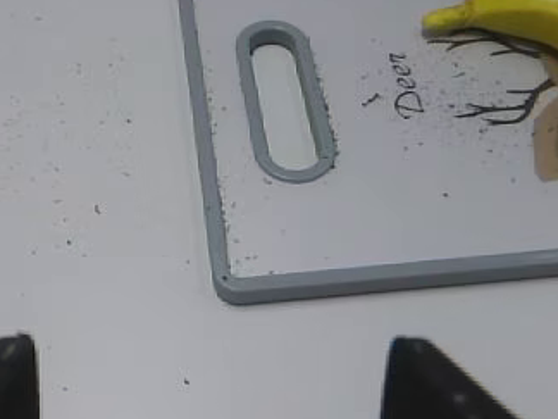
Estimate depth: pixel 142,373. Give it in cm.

approx. 34.9 centimeters

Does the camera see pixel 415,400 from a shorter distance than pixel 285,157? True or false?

true

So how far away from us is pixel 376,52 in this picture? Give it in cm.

approx. 45.3 centimeters

